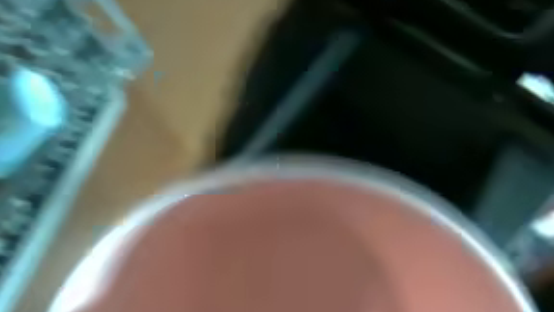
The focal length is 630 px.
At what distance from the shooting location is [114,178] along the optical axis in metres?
0.767

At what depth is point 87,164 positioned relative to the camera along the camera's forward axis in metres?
0.682

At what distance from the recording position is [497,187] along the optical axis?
0.184 meters

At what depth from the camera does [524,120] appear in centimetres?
19.3

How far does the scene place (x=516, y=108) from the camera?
0.195 meters

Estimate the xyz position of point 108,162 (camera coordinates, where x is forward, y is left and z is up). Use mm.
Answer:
(772, 214, -8)

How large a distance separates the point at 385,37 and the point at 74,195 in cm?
55.4

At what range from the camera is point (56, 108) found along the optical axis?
534 millimetres

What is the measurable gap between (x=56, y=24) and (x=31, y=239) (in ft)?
1.026

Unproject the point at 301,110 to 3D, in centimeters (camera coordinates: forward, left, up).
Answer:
(18.3, -0.6, 1.3)

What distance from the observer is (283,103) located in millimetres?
177

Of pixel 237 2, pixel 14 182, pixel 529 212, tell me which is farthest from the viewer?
pixel 237 2

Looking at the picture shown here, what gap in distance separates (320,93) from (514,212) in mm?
61

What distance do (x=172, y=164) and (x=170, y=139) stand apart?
0.054 m

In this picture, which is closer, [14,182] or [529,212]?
[529,212]

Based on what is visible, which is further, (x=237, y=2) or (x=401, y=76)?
(x=237, y=2)

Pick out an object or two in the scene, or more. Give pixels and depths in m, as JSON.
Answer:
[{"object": "small light-blue bowl", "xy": [10, 114], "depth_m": 0.490}]

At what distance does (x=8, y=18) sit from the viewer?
65.7cm
